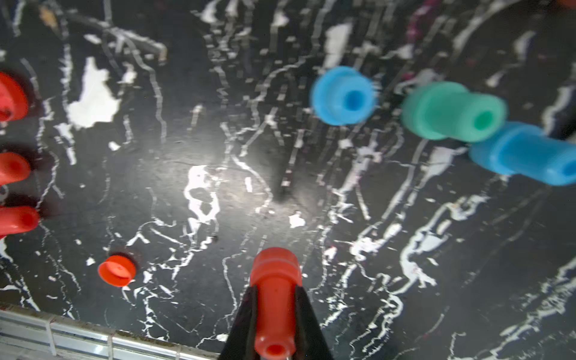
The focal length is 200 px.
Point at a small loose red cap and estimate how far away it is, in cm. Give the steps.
Location: (116, 271)
Endpoints: (106, 259), (129, 282)
Size in pixels = sqrt((129 - 106)**2 + (282 - 259)**2) = 33 px
Real size ~ 2.7 cm
Depth = focal length * real size / size in pixels = 200 * 2.7 / 33 = 16.4 cm
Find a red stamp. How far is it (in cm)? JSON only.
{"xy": [275, 280], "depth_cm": 8.7}
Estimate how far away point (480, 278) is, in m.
0.165
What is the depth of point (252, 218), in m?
0.150
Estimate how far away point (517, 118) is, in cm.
11.8
